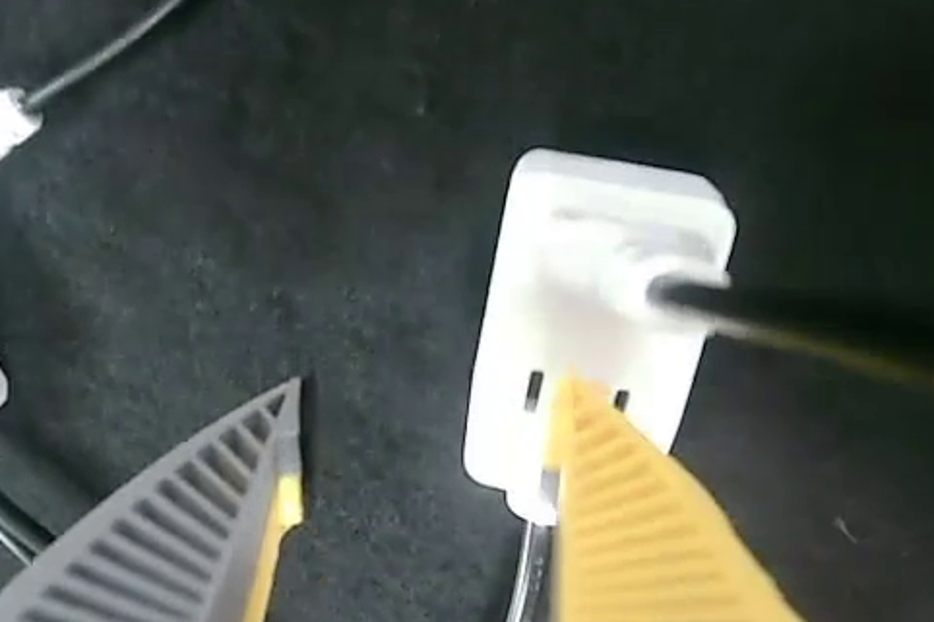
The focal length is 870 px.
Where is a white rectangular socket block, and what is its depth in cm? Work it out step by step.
Position in the image: (582, 217)
Endpoints: (484, 321), (696, 364)
Size in pixels = √((696 − 484)² + (364 − 321)²) = 216 px
Real size ≈ 3.1 cm
Distance from the camera = focal length × real size / size in pixels = 870 × 3.1 / 216 = 12.5 cm
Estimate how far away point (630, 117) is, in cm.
13.1
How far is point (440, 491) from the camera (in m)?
0.156
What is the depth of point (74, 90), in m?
0.150
